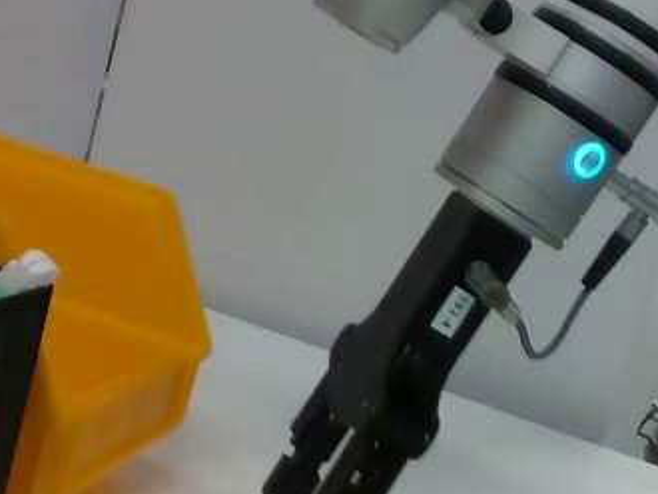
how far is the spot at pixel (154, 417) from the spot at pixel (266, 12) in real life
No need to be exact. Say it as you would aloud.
forty-one centimetres
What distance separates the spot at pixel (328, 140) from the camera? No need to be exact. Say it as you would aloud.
eighty-two centimetres
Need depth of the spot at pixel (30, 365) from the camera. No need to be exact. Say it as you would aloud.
thirty-six centimetres
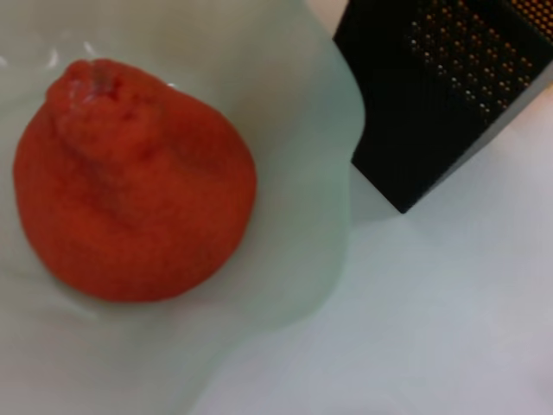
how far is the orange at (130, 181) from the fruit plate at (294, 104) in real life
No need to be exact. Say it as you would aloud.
eight centimetres
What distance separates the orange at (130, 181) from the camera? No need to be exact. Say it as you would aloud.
sixteen centimetres
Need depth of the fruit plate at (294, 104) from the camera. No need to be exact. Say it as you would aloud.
twenty-one centimetres
